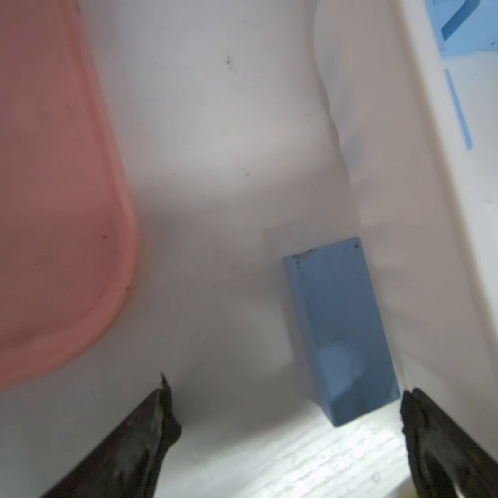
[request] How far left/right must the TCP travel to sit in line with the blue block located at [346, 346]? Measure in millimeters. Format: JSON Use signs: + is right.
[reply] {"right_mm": 23}
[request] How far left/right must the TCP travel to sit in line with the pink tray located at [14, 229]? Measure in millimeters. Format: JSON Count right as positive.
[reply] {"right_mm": -89}
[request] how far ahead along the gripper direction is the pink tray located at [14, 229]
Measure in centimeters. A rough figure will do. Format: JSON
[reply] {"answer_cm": 2}
